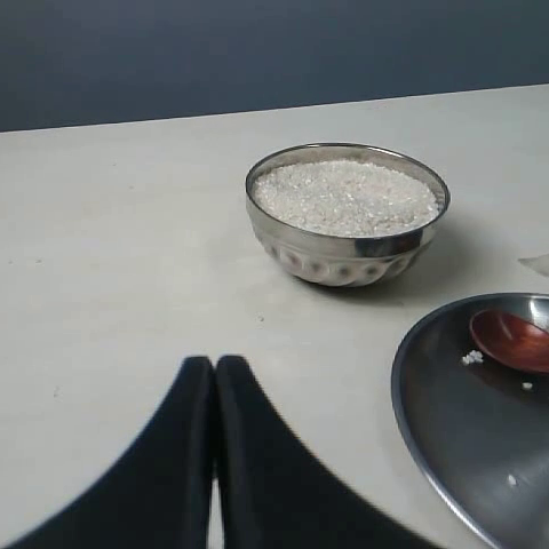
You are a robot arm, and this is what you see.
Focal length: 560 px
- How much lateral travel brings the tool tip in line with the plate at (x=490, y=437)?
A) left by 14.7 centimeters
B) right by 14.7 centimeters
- B) right by 14.7 centimeters
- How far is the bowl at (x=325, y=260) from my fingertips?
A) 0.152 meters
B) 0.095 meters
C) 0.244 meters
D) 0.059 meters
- C) 0.244 meters
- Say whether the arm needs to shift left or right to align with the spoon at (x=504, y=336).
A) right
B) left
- A) right
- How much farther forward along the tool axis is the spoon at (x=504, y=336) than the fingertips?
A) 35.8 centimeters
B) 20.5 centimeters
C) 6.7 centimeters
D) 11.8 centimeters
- B) 20.5 centimeters
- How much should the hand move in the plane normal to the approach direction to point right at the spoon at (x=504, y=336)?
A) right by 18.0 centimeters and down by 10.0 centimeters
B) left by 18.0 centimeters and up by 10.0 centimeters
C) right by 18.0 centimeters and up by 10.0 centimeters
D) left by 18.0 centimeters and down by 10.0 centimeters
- A) right by 18.0 centimeters and down by 10.0 centimeters
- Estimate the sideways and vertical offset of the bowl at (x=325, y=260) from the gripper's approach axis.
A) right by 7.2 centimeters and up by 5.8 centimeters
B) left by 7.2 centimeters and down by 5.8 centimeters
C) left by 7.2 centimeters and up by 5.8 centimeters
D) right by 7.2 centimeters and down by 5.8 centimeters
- D) right by 7.2 centimeters and down by 5.8 centimeters
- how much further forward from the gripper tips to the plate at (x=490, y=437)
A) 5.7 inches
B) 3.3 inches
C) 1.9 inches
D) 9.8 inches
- A) 5.7 inches
